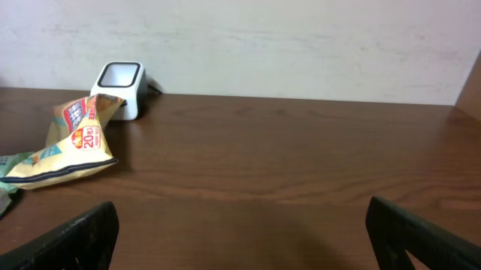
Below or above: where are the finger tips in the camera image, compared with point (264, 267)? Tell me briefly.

In the camera image, the finger tips are above point (264, 267).

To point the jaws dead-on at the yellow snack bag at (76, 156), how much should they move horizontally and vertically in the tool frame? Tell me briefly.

Go 8 inches left and 3 inches down.

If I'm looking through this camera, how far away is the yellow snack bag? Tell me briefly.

That's 12 inches.

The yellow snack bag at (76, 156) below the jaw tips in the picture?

No.

